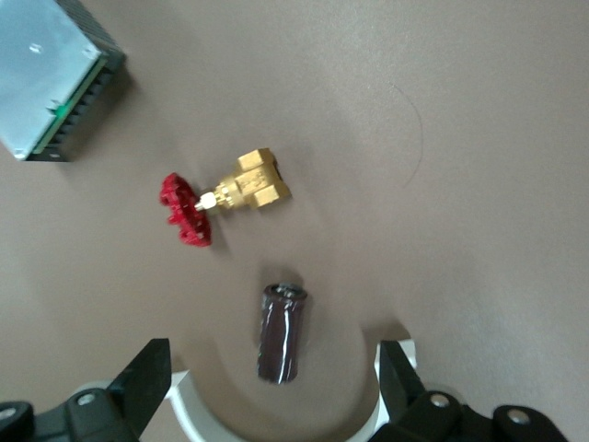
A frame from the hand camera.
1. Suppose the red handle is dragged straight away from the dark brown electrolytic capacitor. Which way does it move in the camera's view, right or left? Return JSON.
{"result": "left"}
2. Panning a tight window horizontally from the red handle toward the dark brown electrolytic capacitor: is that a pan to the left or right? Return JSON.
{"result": "right"}
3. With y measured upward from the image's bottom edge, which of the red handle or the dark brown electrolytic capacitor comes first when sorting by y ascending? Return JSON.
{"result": "the dark brown electrolytic capacitor"}
